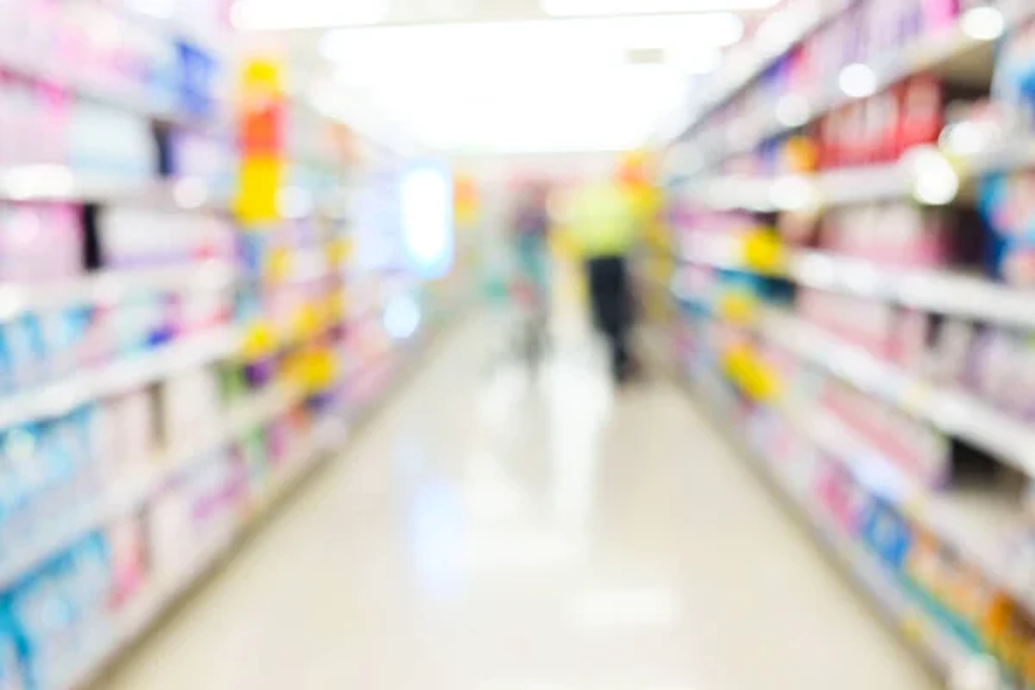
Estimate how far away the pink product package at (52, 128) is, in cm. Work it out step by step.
Endpoints: (51, 85), (56, 163)
Real size ~ 20.6 cm
Apparent size = sqrt((56 - 51)**2 + (163 - 85)**2) = 78 px
Focal length ~ 1000 px
Depth = focal length * real size / apparent size = 1000 * 20.6 / 78 = 264.1 cm
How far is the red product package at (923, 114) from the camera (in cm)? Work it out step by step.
Endpoints: (920, 75), (920, 145)
Real size ~ 21.6 cm
Apparent size = 145 - 75 = 70 px
Depth = focal length * real size / apparent size = 1000 * 21.6 / 70 = 308.6 cm
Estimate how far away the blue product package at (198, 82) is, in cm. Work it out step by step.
Endpoints: (195, 43), (199, 116)
Real size ~ 27.2 cm
Apparent size = sqrt((199 - 195)**2 + (116 - 43)**2) = 73 px
Depth = focal length * real size / apparent size = 1000 * 27.2 / 73 = 372.6 cm
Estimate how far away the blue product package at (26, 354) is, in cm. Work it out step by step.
Endpoints: (14, 316), (33, 385)
Real size ~ 18.0 cm
Apparent size = sqrt((33 - 14)**2 + (385 - 316)**2) = 72 px
Depth = focal length * real size / apparent size = 1000 * 18.0 / 72 = 250.0 cm
